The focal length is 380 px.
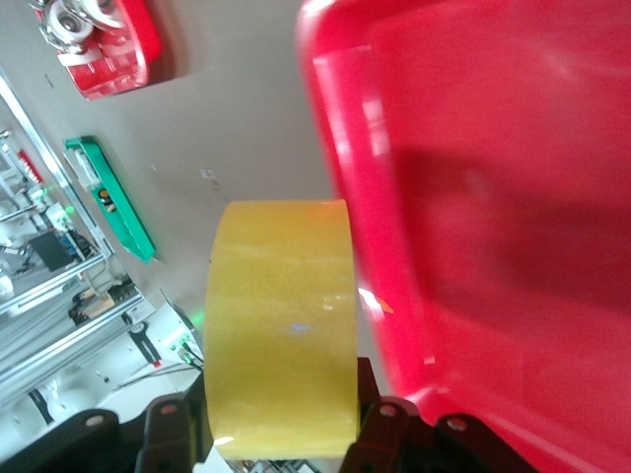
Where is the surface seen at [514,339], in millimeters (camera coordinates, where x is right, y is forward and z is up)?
(123, 238, -64)

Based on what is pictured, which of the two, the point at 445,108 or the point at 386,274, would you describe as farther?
the point at 386,274

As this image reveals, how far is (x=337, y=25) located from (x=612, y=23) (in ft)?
0.372

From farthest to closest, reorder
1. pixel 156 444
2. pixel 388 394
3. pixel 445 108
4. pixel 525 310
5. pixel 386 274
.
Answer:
1. pixel 388 394
2. pixel 386 274
3. pixel 525 310
4. pixel 445 108
5. pixel 156 444

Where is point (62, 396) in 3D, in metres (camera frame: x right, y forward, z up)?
(-0.675, 0.998, -0.419)

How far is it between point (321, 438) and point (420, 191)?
6.21 inches

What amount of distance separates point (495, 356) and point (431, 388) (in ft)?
0.281

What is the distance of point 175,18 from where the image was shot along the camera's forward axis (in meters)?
0.339

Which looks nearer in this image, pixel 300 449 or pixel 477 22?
pixel 300 449

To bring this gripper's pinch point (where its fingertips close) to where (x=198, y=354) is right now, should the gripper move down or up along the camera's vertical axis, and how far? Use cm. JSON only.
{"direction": "down", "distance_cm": 29.9}

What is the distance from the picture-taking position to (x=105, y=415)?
0.361 feet

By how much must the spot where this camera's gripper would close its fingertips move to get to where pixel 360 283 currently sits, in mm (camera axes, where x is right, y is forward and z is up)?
(42, 115, 27)

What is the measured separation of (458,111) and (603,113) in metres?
0.061

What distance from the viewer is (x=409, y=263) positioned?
0.271m

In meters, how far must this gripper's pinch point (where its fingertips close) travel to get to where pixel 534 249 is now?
0.138

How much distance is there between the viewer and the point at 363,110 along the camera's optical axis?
22.1cm

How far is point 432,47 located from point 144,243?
2.986 ft

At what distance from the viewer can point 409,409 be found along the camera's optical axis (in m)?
0.122

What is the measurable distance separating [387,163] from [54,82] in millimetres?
917

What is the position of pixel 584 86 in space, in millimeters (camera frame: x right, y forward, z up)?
(103, 146, 59)

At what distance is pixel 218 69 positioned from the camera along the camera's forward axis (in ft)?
1.080

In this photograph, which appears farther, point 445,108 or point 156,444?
point 445,108

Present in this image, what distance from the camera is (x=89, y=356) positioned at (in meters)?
1.087

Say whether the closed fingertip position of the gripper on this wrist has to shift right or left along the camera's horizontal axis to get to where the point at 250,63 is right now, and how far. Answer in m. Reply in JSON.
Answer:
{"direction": "left", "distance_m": 0.041}

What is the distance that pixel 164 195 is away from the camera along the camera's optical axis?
65.2cm

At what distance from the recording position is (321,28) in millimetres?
189

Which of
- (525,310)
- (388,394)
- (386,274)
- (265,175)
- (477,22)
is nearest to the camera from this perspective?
(477,22)
